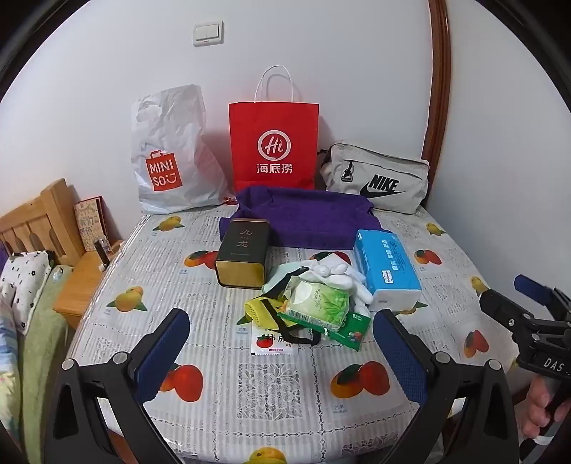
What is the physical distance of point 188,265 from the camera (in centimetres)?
39.7

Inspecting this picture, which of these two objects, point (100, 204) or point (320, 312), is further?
point (100, 204)

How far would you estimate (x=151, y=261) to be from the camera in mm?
397

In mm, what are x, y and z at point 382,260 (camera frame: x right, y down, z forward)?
(167, 20, 339)

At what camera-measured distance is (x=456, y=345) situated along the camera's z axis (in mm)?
255

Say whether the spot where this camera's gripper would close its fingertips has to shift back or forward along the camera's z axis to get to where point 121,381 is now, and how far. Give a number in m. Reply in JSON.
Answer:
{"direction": "back", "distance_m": 0.083}

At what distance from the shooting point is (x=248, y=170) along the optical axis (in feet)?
1.854

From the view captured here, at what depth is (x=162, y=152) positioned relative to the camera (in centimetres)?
41.2

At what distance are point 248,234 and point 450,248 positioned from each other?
1.733 feet

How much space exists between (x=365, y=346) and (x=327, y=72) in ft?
2.343

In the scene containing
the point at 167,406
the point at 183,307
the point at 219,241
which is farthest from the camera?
the point at 219,241

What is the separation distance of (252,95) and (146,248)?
51.1 cm

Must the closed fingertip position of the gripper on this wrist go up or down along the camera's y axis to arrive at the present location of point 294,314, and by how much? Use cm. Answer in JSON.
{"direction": "down", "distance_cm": 5.0}

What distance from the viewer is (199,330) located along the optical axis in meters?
0.289

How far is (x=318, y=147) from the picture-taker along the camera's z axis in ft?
2.142

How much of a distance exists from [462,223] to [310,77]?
2.310 ft

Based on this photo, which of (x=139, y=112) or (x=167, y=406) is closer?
(x=167, y=406)

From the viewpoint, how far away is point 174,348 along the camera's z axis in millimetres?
83

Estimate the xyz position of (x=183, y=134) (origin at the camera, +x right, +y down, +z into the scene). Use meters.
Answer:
(-0.221, -0.257, 0.411)

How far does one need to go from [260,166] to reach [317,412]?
0.554m

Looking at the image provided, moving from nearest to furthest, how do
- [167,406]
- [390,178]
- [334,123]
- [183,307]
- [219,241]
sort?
[167,406], [183,307], [219,241], [390,178], [334,123]

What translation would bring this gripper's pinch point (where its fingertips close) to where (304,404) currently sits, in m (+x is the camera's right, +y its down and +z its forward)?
(0.027, 0.154, 0.084)

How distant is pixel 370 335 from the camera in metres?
0.289

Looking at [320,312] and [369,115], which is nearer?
[320,312]

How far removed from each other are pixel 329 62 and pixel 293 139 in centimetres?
30.9

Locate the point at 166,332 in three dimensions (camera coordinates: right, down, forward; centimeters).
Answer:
(-4.9, 3.6, 7.9)

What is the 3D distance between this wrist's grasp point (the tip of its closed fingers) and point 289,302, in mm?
147
